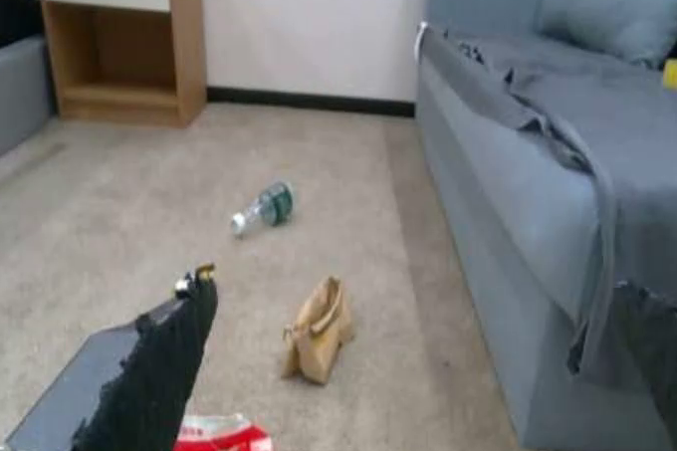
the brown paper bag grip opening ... 7.8cm
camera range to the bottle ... 110.5cm
